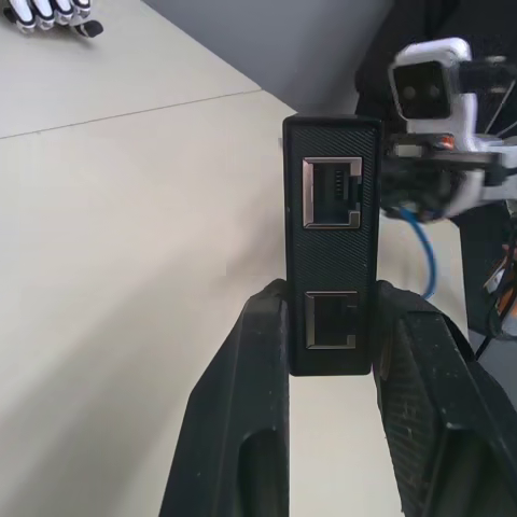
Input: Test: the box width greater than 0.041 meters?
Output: no
